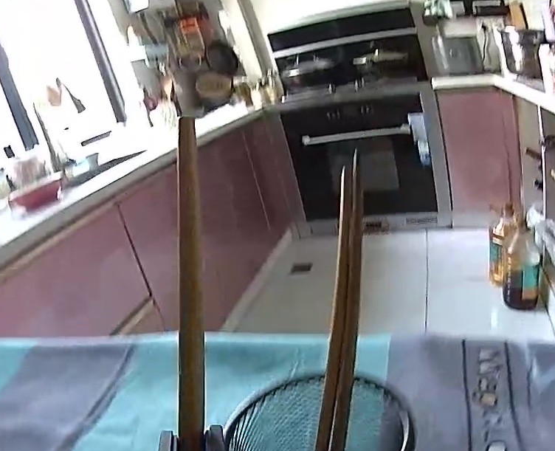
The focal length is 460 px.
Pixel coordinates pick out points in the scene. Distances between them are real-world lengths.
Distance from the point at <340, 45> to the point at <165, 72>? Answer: about 3.2 ft
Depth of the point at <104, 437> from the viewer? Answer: about 1.1 ft
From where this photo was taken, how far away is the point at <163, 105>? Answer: about 7.7 ft
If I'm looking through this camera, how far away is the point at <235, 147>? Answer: about 6.8 ft
